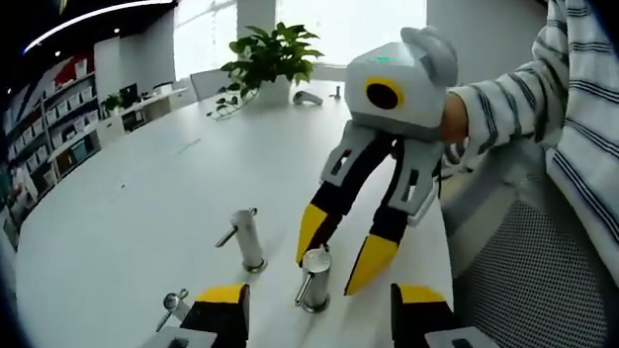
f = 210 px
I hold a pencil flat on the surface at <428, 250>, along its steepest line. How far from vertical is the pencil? approx. 90°
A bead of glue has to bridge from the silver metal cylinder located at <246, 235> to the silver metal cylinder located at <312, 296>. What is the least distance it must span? approx. 53 mm
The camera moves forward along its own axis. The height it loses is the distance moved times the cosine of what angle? approx. 60°
